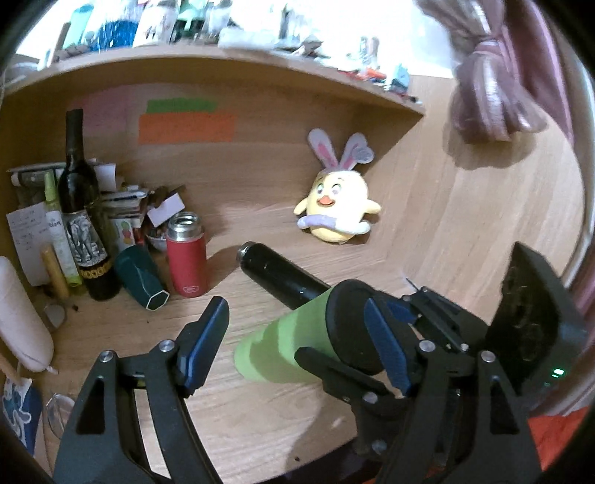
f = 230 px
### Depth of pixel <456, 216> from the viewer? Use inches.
14.3in.

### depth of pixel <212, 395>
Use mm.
208mm.

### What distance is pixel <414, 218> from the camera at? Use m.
0.454m.

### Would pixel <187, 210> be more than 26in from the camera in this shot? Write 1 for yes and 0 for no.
0

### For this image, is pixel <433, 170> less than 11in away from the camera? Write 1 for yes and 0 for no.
0

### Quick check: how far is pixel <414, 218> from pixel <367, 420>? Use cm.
45.3cm.

